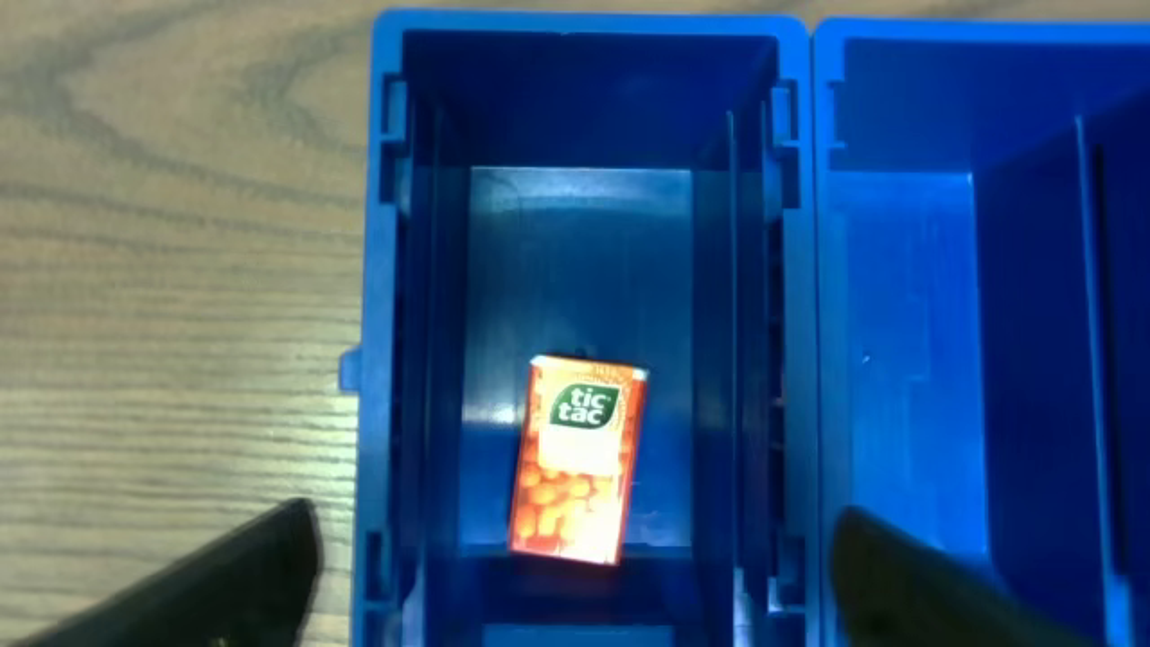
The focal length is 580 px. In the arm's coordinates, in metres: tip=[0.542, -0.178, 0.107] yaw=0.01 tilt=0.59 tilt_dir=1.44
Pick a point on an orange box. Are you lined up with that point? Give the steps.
Orange box: at (584, 394)
Going straight down, the gripper lands at: (555, 476)
Error right in the image ≈ 0.008 m
Error up in the image ≈ 0.024 m
Image right, in the arm's axes = (cos(yaw), sin(yaw)) = (cos(0.01), sin(0.01)) = (1.000, 0.010)
Image up, in the arm's axes = (-sin(yaw), cos(yaw)) = (-0.010, 1.000)
Move = error right * image right + error up * image up = 0.008 * (1.000, 0.010) + 0.024 * (-0.010, 1.000) = (0.008, 0.024) m
Goal = tip + move = (0.542, -0.178) + (0.008, 0.024) = (0.550, -0.154) m
Distance to move = sqrt(0.008^2 + 0.024^2) = 0.025 m
Lined up (within 0.02 m)? 0.025 >= 0.02, so no
